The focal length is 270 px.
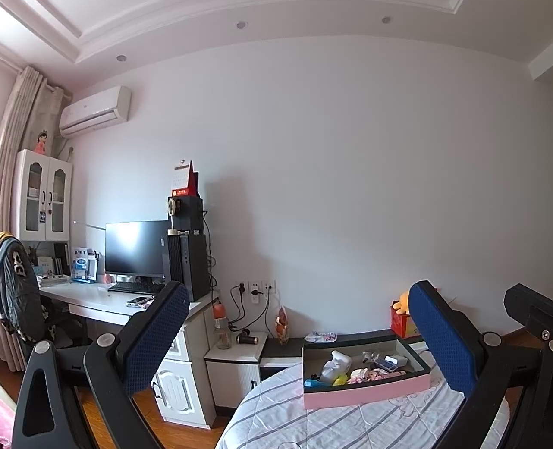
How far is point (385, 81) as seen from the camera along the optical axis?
1620 mm

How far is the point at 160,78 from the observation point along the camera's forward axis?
1.822 meters

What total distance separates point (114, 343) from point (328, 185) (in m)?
1.627

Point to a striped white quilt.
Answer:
(329,435)

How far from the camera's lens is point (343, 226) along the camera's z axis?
1.603 meters

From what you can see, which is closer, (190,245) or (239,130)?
(190,245)

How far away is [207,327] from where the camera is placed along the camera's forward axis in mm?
1377

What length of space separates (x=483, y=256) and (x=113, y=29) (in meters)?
3.298

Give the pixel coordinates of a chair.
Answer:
(14, 289)

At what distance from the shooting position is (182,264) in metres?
1.344

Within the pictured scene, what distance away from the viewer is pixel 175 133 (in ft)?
5.806

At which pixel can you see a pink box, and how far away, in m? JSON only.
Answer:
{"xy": [363, 392], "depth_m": 0.448}

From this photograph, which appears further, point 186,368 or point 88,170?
point 88,170

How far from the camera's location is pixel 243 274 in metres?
1.652

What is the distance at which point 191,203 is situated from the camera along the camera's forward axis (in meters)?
1.452

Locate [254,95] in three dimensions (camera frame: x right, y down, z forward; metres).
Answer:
(-0.166, -0.907, 1.717)

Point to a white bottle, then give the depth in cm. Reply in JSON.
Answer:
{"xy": [335, 364], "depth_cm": 56.6}

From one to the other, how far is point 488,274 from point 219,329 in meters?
1.859

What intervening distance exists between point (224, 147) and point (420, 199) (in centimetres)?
135.6

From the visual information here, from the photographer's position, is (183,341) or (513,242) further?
(513,242)

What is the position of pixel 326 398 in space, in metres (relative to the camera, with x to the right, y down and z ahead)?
(0.095, 0.361, 0.455)
